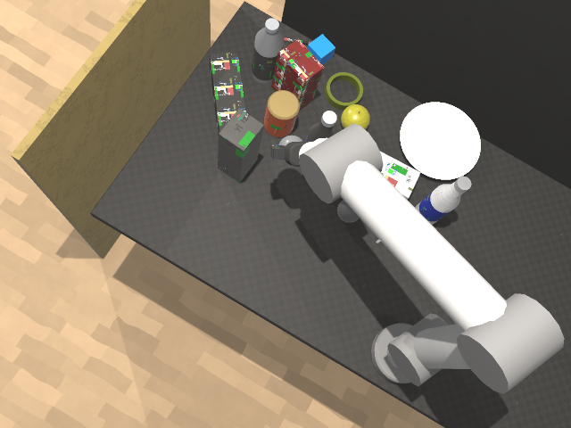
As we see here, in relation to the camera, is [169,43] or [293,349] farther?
[293,349]

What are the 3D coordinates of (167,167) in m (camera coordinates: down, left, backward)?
(-0.110, 0.277, -1.395)

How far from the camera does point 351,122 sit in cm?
142.3

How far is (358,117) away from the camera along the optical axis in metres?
1.419

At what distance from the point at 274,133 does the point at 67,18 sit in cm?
132.3

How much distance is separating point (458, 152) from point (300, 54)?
47.6 centimetres

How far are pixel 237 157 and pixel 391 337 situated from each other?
0.518 metres

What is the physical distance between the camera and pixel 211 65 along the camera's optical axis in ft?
4.604

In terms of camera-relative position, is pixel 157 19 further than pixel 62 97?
Yes

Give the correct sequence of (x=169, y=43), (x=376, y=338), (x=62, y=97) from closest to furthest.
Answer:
1. (x=62, y=97)
2. (x=376, y=338)
3. (x=169, y=43)

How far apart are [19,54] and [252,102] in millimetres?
1241

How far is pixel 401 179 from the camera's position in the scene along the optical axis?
4.539 ft

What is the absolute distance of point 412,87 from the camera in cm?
204.6

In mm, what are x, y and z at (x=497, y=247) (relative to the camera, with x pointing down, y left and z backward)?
(81, -512, -1438)

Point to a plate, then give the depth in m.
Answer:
(440, 141), 1.494 m

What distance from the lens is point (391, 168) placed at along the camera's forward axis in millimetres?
1388

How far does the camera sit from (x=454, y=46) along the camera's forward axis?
176.5 centimetres

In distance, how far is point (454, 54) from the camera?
1.795 meters
